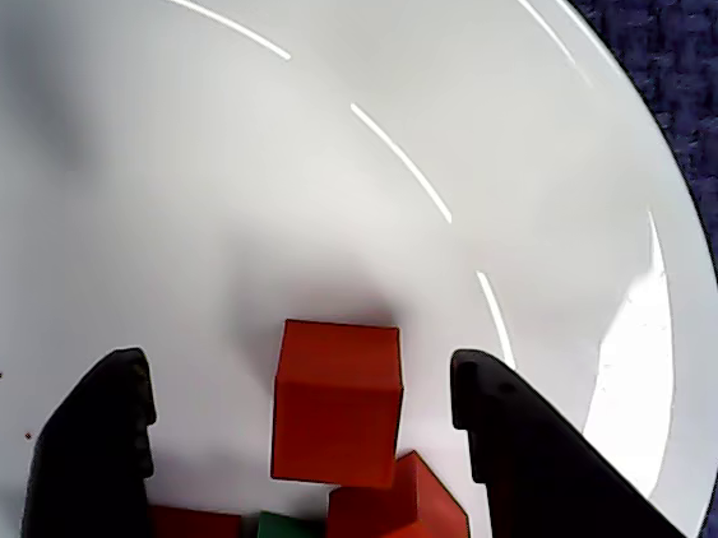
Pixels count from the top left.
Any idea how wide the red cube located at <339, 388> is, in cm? 2.1 cm.
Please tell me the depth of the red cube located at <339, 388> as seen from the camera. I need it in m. 0.114 m.
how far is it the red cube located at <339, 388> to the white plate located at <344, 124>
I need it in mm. 46 mm.
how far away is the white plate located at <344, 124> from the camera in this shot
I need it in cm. 12.5 cm.
